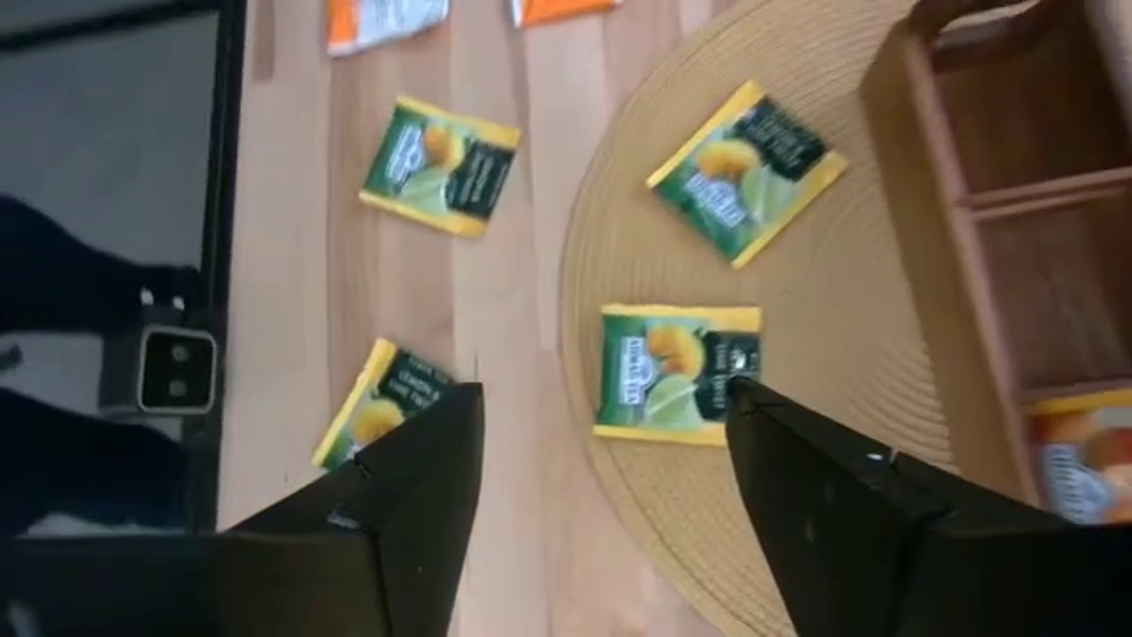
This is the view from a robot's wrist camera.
[request] From where this photo was taken, how far away is the green tea sachet @ (752, 167)? Answer in a sentence.
[reply] That's 28.5cm.
[request] In this image, is the green tea sachet @ (752, 167) narrower than 10cm? Yes or no?
[reply] Yes
